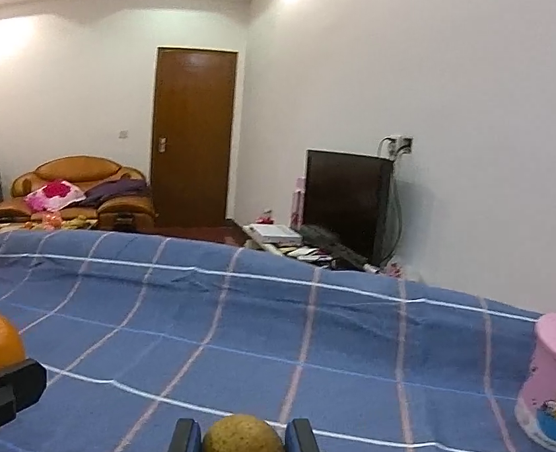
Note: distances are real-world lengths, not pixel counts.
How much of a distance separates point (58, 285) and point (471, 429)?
45.2 centimetres

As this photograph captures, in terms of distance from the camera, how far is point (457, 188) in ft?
4.440

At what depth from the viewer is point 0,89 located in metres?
3.512

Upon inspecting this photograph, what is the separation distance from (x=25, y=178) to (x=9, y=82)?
4.060 ft

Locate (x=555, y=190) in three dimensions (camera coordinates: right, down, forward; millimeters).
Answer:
(768, -149, 943)

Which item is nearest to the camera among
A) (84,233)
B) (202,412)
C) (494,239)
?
(202,412)

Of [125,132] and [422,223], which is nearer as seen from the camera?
[422,223]

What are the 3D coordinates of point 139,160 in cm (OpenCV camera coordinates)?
(-146.5, -75.2, 418.8)

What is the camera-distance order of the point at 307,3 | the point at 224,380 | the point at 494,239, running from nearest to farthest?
the point at 224,380
the point at 494,239
the point at 307,3

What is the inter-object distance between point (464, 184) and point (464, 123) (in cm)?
22.1

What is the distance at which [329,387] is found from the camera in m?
0.299

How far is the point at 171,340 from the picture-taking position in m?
0.347

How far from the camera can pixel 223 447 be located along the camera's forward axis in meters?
0.099

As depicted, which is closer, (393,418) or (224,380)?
(393,418)

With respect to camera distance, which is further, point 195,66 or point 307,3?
point 195,66

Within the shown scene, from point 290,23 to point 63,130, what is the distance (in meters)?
2.546

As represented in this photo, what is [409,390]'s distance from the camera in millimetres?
303

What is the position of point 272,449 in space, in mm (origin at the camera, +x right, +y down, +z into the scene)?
(-1, 62, 101)

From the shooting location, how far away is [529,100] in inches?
40.30

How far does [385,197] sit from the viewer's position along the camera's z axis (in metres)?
1.581

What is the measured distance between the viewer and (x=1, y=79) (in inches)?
137.75

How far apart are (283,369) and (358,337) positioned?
0.082 metres

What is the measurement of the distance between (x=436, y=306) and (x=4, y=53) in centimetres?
483.9
